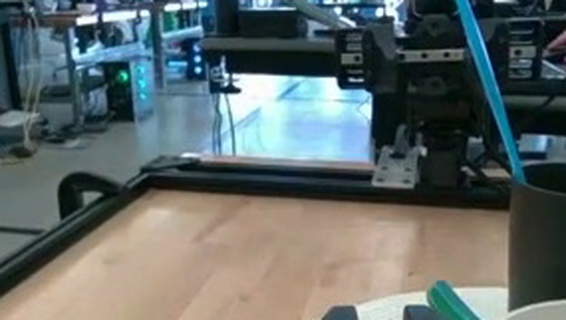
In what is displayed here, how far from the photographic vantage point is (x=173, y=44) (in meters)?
5.44

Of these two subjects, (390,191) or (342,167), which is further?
(342,167)

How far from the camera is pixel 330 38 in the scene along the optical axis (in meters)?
1.21

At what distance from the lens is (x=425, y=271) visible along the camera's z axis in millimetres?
574

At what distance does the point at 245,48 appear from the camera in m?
1.22

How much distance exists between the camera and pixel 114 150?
4.43 m

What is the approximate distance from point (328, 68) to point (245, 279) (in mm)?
687

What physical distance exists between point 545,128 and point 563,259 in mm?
719

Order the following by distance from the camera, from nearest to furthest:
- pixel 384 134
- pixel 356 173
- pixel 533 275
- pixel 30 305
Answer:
pixel 533 275, pixel 30 305, pixel 356 173, pixel 384 134

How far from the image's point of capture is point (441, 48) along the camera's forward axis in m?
0.59

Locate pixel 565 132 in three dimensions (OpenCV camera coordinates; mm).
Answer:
(457, -45, 1026)

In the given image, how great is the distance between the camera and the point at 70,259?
2.008ft

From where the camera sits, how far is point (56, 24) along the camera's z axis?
187.59 inches

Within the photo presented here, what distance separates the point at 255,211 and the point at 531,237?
0.39m

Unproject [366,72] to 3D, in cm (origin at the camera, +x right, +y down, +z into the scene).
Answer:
(7.8, -8.0, 60.3)

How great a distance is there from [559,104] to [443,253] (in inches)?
20.95

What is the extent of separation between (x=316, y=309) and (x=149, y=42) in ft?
16.78

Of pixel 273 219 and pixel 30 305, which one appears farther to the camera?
pixel 273 219

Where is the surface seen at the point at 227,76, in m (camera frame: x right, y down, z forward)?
(-0.108, -0.162, 1.296)

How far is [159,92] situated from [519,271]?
533.4 centimetres

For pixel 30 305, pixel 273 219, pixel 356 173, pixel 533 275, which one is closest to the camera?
pixel 533 275

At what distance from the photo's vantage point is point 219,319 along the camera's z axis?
19.49 inches

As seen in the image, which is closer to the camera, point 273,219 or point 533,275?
point 533,275
